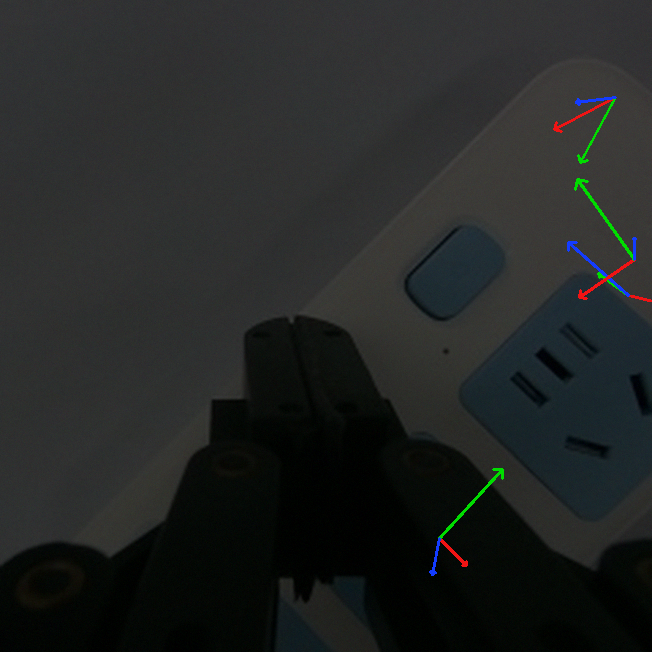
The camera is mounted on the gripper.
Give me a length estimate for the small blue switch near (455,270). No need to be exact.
19 millimetres
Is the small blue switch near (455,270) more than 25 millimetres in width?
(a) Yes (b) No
b
